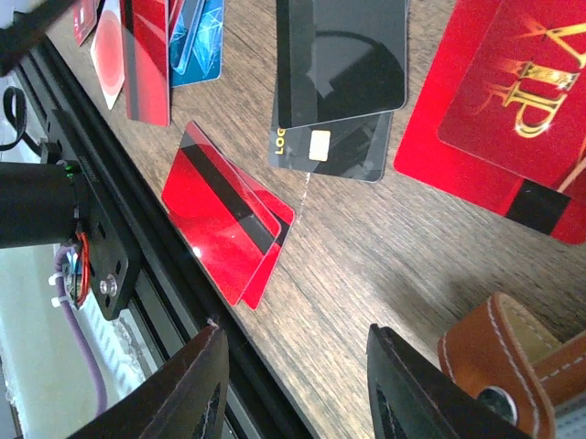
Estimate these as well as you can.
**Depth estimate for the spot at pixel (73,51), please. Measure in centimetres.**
30 cm

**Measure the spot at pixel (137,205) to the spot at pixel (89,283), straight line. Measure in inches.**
3 in

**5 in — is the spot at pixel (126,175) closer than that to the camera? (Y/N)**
N

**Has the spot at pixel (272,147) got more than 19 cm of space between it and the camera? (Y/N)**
N

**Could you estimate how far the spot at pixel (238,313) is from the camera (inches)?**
7 in

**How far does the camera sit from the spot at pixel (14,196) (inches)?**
9 in

